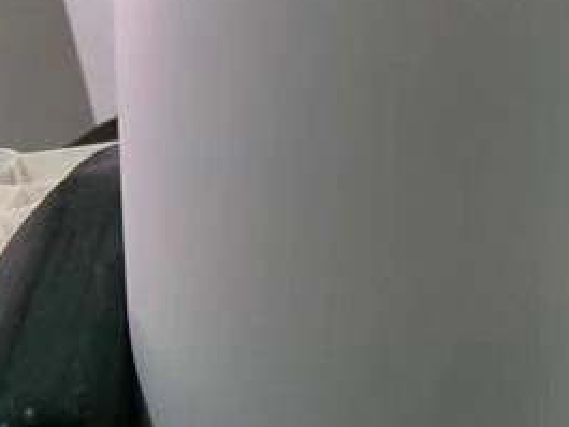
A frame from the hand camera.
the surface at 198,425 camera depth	0.060 metres
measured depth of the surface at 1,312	0.063 metres
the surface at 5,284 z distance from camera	0.066 metres
